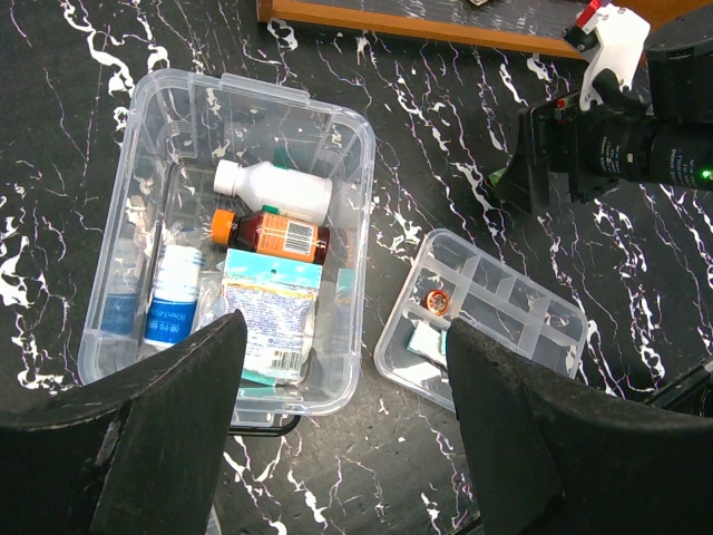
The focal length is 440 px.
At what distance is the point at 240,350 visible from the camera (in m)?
0.144

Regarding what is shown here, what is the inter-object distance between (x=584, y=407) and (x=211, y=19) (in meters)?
0.487

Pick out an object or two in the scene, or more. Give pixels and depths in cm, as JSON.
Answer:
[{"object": "medicine kit", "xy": [251, 91], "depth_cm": 30.5}]

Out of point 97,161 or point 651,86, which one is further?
point 97,161

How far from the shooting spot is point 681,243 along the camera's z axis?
551 millimetres

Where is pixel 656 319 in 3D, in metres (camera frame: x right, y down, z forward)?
(0.370, 0.058, 0.518)

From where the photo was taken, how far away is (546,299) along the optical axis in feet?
1.567

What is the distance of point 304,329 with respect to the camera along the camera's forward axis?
1.207 ft

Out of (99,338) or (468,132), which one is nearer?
(99,338)

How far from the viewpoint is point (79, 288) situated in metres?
0.357

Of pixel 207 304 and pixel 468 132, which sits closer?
pixel 207 304

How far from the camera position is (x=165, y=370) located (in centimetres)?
9.4

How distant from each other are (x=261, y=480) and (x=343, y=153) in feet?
0.922

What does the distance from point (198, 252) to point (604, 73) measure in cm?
35.8

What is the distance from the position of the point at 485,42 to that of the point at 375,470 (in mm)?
477

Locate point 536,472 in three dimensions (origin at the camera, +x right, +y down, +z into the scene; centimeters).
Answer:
(3.3, 3.6, 7.6)

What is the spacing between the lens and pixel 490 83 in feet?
1.690

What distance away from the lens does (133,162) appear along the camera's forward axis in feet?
0.906
